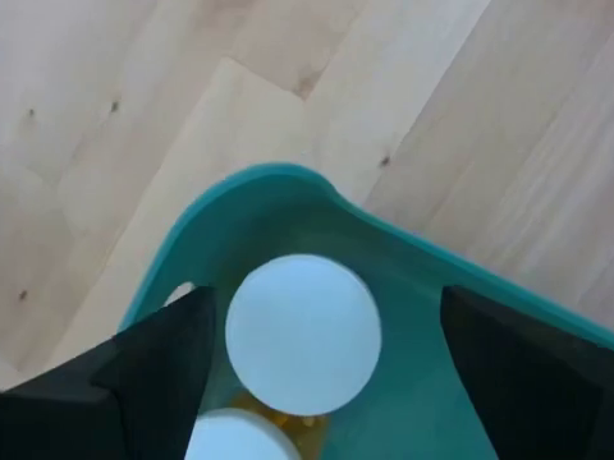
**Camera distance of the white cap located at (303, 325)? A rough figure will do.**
0.11 m.

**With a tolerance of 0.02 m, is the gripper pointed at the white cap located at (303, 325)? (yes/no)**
Yes.

